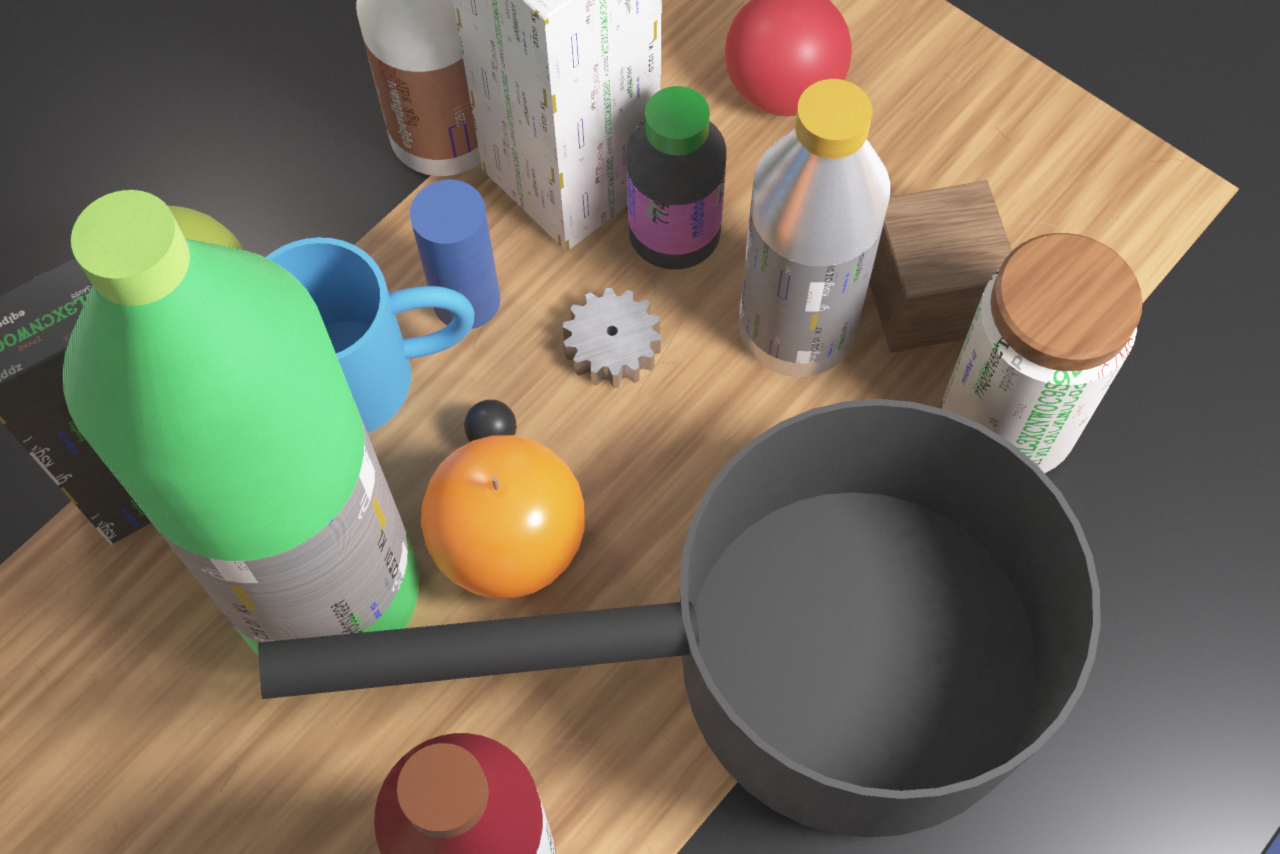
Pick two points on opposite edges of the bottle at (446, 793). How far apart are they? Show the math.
True span ≈ 5.8 cm
Opposite edges: (379, 793), (537, 793)
Span in pixels = 537 - 379 = 158 px
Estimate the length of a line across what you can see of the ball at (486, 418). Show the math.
True span ≈ 2.4 cm
Opposite edges: (464, 422), (514, 415)
Span in pixels = sqrt((514 - 464)^2 + (422 - 415)^2) = 50 px
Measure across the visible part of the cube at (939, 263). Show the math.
True span ≈ 7.6 cm
Opposite edges: (926, 191), (953, 340)
Span in pixels = sqrt((953 - 926)^2 + (340 - 191)^2) = 151 px
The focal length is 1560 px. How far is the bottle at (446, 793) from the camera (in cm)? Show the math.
Depth = focal length * true span / span in pixels = 1560 * 5.8 / 158 = 57.3 cm
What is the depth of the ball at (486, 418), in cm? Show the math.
Depth = focal length * true span / span in pixels = 1560 * 2.4 / 50 = 74.9 cm
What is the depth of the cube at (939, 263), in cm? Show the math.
Depth = focal length * true span / span in pixels = 1560 * 7.6 / 151 = 78.5 cm
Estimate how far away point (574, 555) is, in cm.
71.0
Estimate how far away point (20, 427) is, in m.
0.629
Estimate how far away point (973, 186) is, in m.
0.760
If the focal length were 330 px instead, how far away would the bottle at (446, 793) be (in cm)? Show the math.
Depth = focal length * true span / span in pixels = 330 * 5.8 / 158 = 12.1 cm
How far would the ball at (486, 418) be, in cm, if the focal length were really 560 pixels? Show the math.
Depth = focal length * true span / span in pixels = 560 * 2.4 / 50 = 26.9 cm
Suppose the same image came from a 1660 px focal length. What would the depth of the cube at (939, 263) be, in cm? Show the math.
Depth = focal length * true span / span in pixels = 1660 * 7.6 / 151 = 83.5 cm
